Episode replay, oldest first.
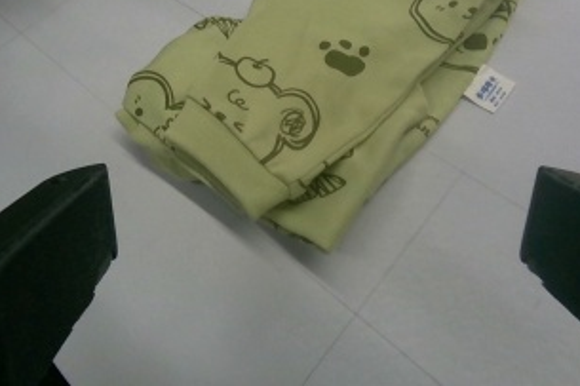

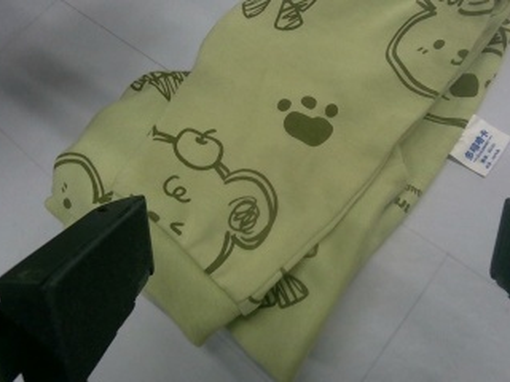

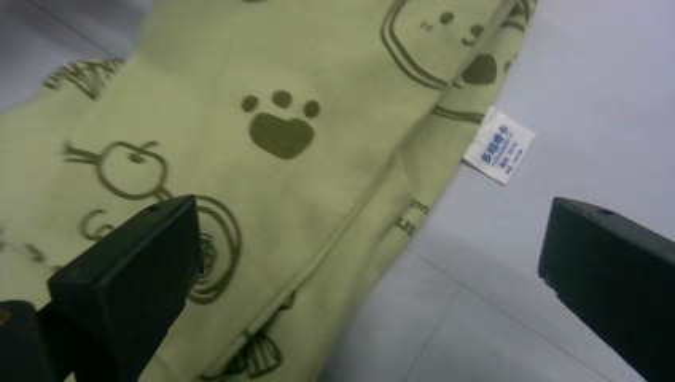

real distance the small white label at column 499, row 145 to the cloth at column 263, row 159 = 9.2 cm
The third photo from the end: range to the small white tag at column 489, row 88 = 23.5 cm
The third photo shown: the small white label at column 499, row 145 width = 2.0 cm
